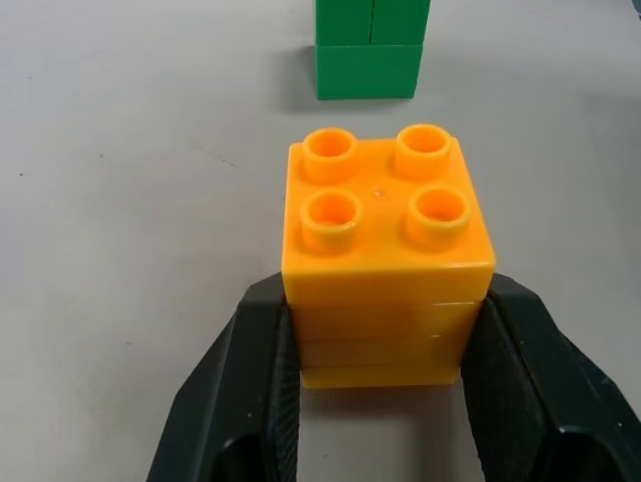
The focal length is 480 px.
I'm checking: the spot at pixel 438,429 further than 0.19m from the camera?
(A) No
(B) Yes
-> A
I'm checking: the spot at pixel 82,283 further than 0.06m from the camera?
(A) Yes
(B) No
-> A
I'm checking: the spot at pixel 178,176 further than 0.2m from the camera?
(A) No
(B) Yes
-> A
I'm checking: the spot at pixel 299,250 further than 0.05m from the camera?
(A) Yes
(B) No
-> A
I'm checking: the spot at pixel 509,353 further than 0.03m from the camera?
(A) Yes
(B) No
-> A
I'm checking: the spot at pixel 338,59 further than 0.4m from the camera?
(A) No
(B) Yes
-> A
